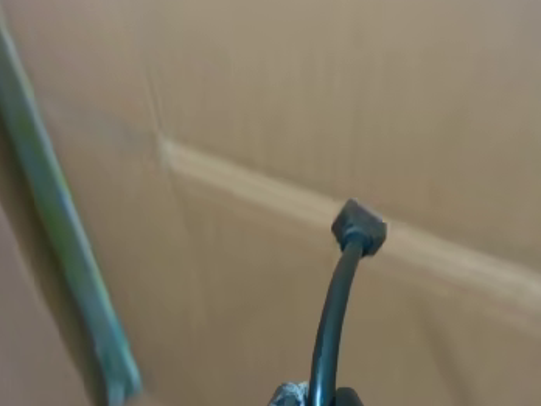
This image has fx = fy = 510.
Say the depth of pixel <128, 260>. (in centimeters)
56.8 cm from the camera.
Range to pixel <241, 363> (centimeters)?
Looks like 48.7 cm.
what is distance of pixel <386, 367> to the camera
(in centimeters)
Around 33.4 cm.
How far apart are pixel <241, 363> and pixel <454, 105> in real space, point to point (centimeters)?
roughly 35.0 cm
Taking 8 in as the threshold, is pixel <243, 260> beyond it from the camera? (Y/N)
Y
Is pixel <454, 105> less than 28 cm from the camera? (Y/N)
Y
